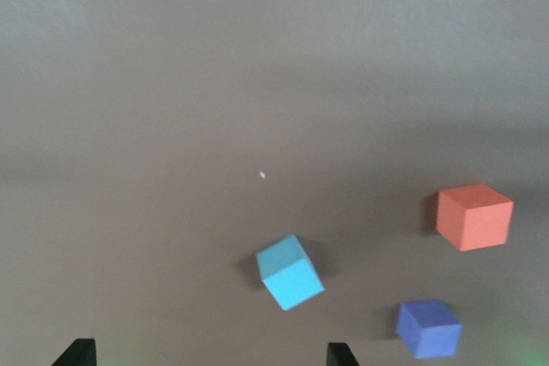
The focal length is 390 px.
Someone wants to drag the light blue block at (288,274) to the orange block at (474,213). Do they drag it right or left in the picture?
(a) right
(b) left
a
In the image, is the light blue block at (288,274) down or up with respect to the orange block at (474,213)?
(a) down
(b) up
a
